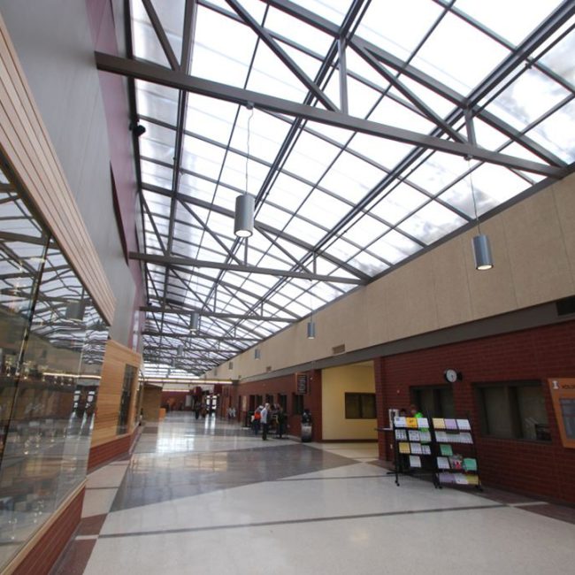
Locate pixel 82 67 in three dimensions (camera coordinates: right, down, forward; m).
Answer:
(-1.81, -1.94, 3.36)

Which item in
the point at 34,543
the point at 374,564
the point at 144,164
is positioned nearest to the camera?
the point at 34,543

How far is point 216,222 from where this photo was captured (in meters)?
11.7

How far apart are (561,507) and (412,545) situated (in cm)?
323

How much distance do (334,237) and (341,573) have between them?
832 cm

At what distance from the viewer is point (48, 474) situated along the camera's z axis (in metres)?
3.15

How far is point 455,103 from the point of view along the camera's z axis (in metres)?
5.92

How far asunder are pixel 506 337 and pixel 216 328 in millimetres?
20219

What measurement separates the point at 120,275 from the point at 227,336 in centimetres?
1567

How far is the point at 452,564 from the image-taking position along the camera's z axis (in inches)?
144

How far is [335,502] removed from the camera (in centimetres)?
590

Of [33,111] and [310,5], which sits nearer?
[33,111]

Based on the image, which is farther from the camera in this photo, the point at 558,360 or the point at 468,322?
the point at 468,322

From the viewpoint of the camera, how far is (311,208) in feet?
31.7

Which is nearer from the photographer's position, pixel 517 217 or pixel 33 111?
pixel 33 111

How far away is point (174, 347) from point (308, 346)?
21695 mm

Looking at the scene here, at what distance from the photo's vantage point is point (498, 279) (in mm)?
7230

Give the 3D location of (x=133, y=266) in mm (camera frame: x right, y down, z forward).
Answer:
(-4821, -649, 11875)

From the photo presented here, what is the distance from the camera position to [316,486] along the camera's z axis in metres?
7.02

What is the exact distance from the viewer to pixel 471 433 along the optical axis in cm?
703

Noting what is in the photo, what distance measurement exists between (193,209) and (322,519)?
8880 millimetres

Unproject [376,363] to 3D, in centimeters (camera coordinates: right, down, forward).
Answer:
(262, 223, 1121)

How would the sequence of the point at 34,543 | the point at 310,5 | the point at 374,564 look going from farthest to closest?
the point at 310,5
the point at 374,564
the point at 34,543
